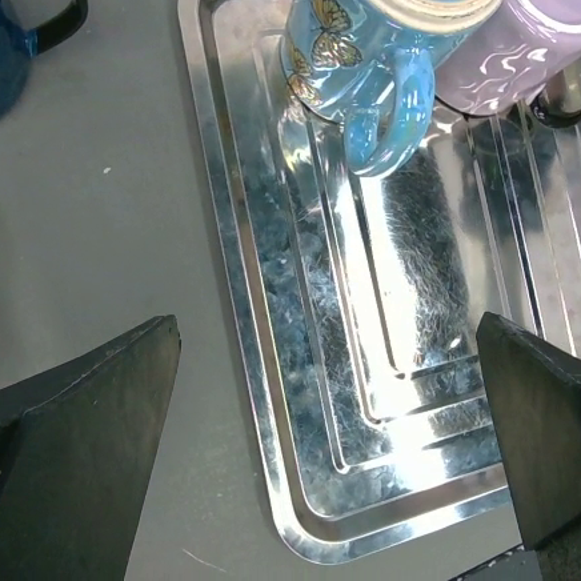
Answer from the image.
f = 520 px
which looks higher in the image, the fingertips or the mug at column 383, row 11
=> the mug at column 383, row 11
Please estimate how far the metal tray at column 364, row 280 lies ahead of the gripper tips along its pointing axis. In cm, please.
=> 11.2
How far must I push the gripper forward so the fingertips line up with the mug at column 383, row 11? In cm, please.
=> 13.1
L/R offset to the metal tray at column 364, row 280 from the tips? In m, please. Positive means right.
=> 0.023
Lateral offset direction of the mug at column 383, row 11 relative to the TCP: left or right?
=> right
